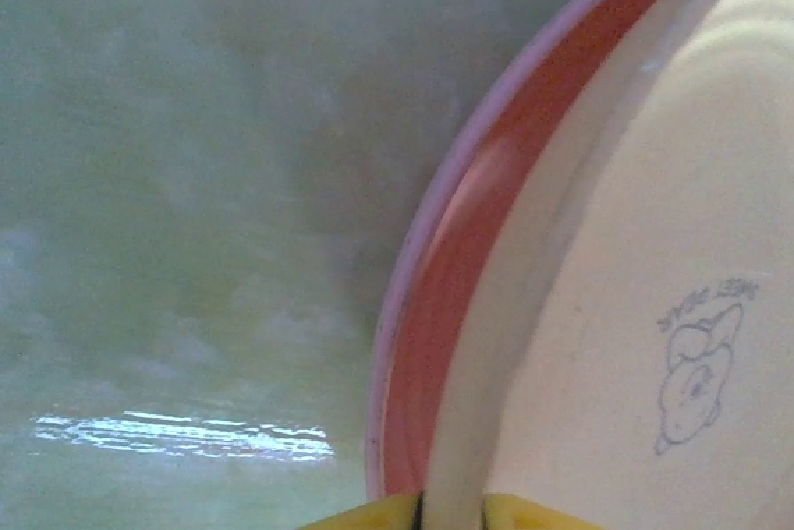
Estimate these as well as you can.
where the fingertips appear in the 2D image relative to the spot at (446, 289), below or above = below
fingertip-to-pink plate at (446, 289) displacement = 0.2 centimeters left, 1.8 centimeters up and 3.9 centimeters forward
